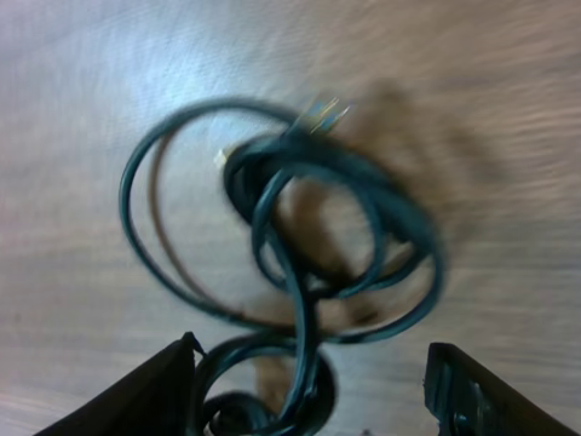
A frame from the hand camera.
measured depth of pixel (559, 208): 0.139 metres
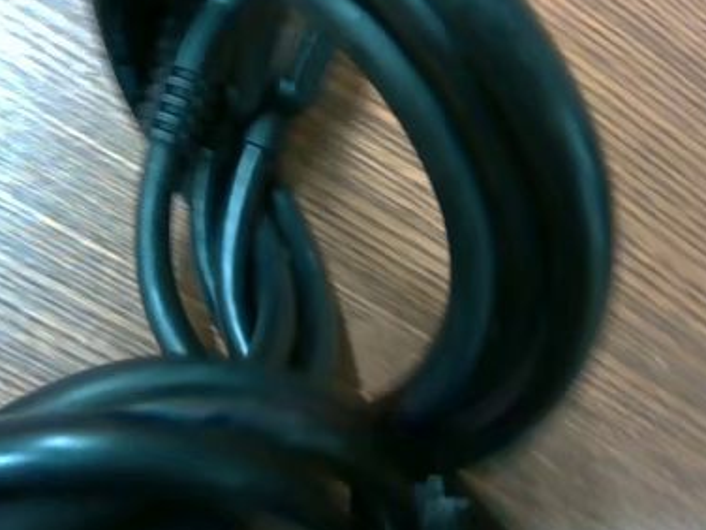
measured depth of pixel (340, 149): 0.117 metres
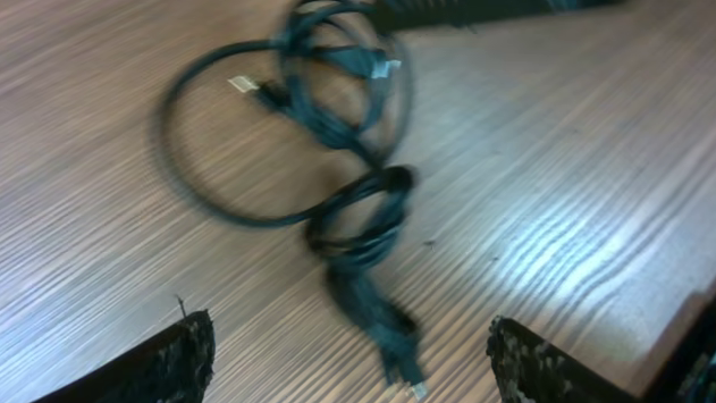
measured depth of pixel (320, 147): 0.246 metres
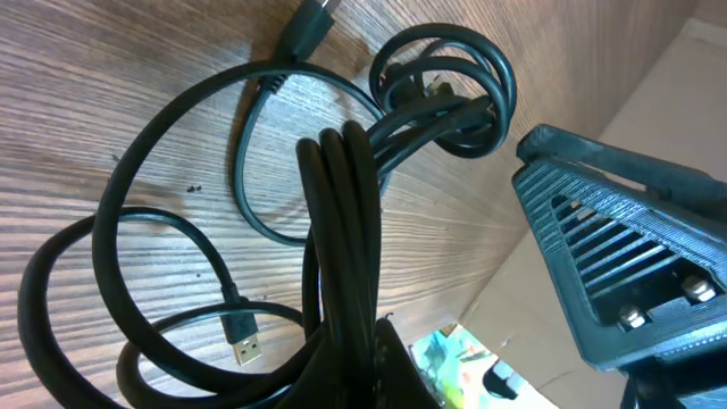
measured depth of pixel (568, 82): 0.442 metres
